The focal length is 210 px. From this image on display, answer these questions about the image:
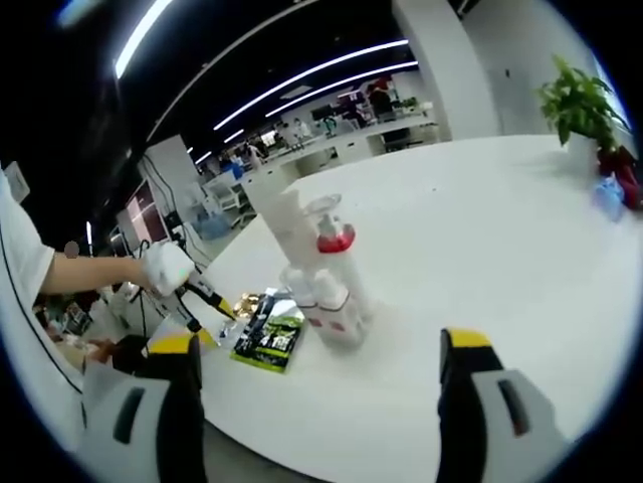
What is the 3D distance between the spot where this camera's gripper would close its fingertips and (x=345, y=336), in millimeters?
112

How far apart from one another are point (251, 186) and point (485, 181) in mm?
2943

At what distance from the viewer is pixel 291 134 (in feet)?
16.344

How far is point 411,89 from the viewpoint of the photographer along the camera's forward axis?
389.0 centimetres

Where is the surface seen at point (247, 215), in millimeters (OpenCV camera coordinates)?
(-1264, -442, 3554)

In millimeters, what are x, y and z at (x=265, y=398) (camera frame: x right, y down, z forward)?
(-68, 200, 206)

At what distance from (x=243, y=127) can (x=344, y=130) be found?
3.014 meters

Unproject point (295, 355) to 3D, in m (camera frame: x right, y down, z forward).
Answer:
(-0.032, 0.155, 0.255)

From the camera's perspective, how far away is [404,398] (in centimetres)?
15.5

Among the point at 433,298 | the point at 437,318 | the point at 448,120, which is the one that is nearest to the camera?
the point at 437,318

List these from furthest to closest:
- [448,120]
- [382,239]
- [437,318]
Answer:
[448,120]
[382,239]
[437,318]

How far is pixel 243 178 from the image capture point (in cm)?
300.1

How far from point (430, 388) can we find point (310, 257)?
20.2 cm

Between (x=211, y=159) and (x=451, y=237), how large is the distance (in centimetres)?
570.7

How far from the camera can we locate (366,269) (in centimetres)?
35.1

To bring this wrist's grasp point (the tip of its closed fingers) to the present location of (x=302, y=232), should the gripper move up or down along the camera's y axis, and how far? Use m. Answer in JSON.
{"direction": "up", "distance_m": 0.064}

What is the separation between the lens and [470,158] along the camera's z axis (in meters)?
0.577

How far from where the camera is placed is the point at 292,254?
0.255 meters

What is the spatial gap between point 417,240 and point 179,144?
5.151m

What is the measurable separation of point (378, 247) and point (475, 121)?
8.530ft

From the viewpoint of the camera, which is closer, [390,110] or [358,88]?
[390,110]

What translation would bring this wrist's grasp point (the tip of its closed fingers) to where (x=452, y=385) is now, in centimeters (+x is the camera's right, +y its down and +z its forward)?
(4.1, 0.1, -7.2)

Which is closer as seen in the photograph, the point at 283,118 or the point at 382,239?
the point at 382,239

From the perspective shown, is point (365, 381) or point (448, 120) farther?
point (448, 120)

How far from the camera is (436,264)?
29.1cm

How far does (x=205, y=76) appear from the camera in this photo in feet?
7.688

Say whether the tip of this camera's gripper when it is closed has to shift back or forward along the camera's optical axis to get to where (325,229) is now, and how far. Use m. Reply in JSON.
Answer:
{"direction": "forward", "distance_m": 0.088}
